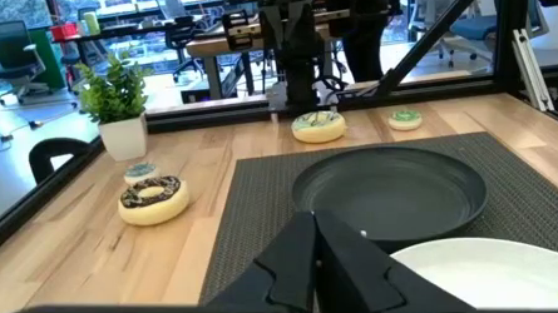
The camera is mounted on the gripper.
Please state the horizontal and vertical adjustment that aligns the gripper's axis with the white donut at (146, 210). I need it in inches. Left 6.2 inches; down 5.9 inches.
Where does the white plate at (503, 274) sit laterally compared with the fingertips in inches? Right 6.3 inches.
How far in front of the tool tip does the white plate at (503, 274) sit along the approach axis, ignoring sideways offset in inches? 6.3 inches.
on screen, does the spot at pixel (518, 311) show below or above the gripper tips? Below.
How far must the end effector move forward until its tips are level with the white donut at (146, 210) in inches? 12.0 inches.
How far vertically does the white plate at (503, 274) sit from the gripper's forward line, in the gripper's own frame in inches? Down 5.1 inches.
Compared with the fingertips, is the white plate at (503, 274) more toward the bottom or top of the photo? Bottom.
